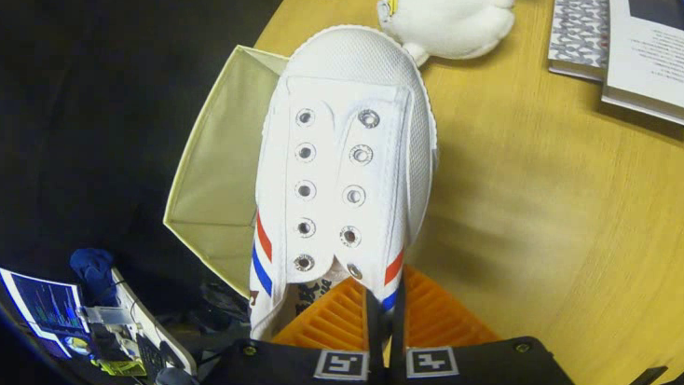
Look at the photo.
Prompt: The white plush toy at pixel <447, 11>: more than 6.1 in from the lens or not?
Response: Yes.

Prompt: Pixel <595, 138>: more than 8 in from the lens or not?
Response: Yes.

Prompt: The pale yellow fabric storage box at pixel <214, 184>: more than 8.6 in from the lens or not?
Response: Yes.

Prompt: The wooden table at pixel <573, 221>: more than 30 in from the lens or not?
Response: No.

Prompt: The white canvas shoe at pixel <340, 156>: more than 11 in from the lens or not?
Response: No.

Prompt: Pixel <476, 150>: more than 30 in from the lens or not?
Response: No.

